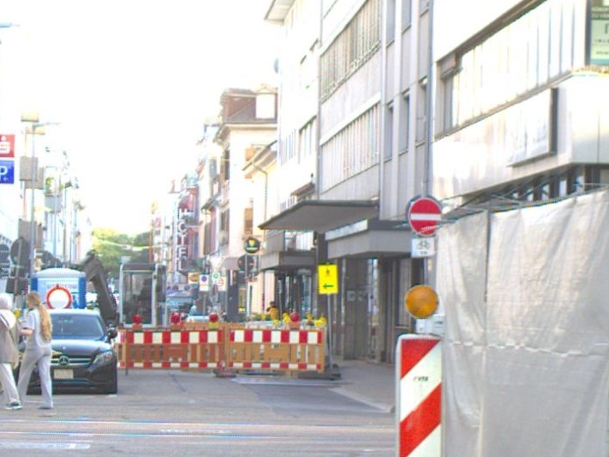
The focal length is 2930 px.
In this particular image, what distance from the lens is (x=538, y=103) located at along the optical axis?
5063 centimetres

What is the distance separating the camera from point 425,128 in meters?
72.5

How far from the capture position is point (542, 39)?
52.5 m

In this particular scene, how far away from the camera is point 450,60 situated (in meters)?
67.1

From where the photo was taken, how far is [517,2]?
54055 millimetres
